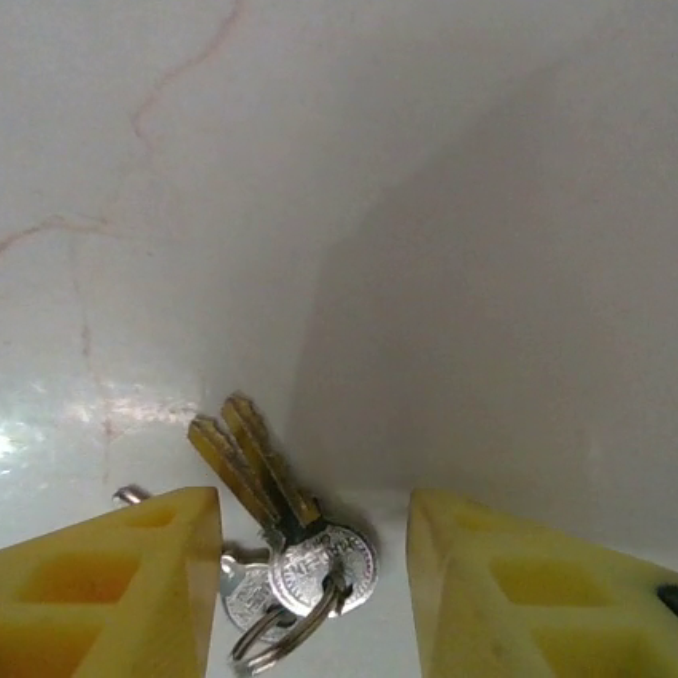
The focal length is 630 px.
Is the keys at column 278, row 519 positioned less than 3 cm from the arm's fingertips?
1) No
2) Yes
2)

